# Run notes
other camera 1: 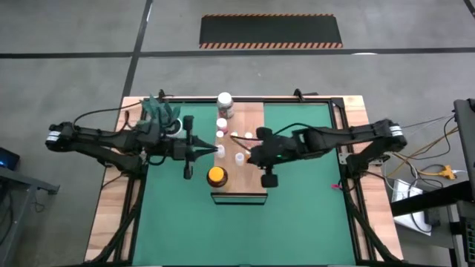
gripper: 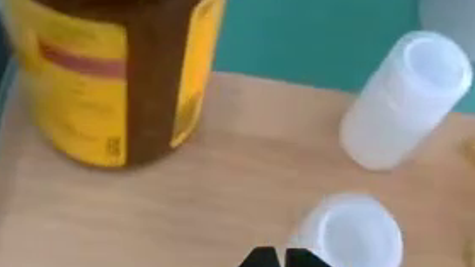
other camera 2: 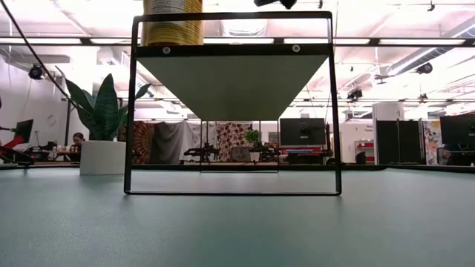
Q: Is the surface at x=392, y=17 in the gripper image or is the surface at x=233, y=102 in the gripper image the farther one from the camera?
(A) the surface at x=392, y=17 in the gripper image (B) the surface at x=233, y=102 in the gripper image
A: (A)
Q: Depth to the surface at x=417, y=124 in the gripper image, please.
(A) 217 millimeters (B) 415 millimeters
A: (A)
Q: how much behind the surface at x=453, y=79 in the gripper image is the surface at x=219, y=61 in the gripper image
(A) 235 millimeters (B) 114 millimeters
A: (A)
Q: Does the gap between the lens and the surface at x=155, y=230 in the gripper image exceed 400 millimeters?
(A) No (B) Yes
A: (A)
